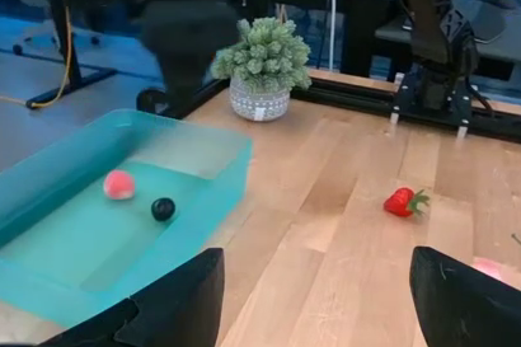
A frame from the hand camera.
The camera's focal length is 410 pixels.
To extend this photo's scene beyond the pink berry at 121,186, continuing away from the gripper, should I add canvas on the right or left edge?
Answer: Left.
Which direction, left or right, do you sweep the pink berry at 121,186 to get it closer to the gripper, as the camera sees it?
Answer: Right.
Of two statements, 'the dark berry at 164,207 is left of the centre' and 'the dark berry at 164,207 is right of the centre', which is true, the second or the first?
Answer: The first.
